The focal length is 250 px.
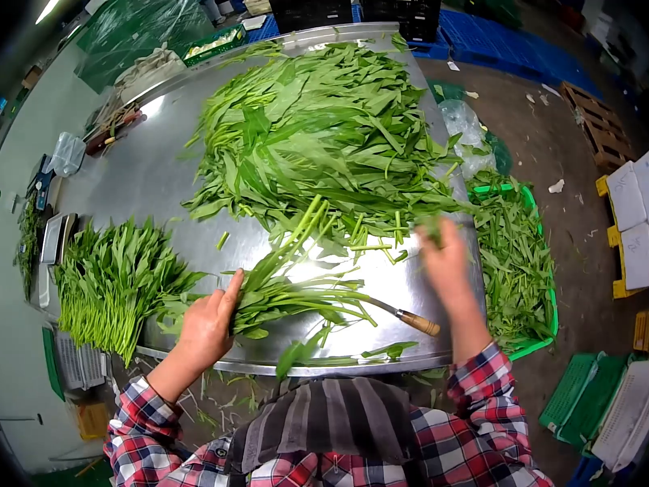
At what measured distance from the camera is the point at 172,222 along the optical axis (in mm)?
613

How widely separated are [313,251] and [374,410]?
335 mm

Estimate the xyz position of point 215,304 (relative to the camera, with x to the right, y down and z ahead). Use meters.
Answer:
(-0.144, 0.080, 0.302)

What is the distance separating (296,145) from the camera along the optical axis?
0.45 meters

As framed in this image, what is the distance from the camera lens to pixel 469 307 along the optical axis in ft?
0.95

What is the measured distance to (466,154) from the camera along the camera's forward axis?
32.61 inches

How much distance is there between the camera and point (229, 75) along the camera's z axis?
0.73 metres

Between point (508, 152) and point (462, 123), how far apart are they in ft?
0.93

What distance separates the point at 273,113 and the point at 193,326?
1.382 feet

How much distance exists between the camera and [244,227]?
565mm

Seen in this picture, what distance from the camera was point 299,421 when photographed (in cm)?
21.1

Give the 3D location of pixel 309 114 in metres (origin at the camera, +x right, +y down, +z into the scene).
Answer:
(-0.031, -0.257, 0.450)

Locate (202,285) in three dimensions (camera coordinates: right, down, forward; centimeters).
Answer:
(-30.1, 10.3, 55.7)

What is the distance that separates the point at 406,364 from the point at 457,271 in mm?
216

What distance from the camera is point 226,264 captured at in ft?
1.79

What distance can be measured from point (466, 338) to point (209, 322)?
0.35 meters

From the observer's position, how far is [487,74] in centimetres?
152.9
